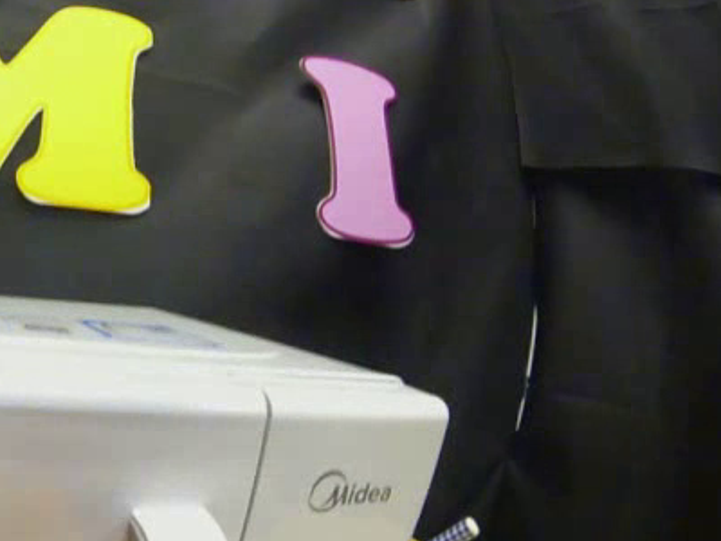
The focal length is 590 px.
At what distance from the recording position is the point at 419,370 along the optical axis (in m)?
0.809

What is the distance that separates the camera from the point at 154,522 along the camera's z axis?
0.357 ft

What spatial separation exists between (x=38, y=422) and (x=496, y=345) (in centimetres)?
87.9

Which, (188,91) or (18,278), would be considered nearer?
(18,278)

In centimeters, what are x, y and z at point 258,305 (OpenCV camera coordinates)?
(-11.6, 4.5, 64.5)

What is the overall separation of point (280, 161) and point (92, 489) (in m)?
0.609

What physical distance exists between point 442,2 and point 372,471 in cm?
103.4

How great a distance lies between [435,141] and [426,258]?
203mm

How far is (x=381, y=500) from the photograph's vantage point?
0.513 feet

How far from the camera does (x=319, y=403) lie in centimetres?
14.3

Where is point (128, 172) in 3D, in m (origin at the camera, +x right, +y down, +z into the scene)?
(-0.234, -0.122, 0.567)

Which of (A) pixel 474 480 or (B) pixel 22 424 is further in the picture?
(A) pixel 474 480

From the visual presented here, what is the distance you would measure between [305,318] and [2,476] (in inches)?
23.47

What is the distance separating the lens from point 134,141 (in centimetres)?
57.5

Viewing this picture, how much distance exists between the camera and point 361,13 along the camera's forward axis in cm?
82.2

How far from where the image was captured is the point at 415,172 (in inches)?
32.66

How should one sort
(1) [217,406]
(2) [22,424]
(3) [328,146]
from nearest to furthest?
(2) [22,424], (1) [217,406], (3) [328,146]

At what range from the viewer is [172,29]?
2.046ft

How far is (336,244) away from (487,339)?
0.335m

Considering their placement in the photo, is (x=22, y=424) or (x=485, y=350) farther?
(x=485, y=350)

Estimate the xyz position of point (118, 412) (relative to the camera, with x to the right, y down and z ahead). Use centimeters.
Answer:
(-4.9, 3.3, 10.8)

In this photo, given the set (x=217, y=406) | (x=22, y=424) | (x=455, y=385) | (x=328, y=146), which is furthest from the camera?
(x=455, y=385)

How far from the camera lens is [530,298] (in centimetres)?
98.9
